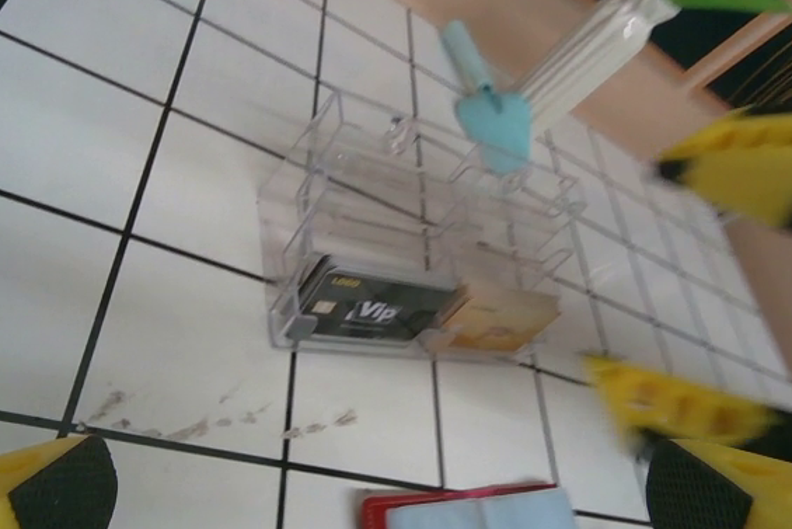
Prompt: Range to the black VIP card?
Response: 302 millimetres.

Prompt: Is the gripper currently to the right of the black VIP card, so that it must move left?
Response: Yes.

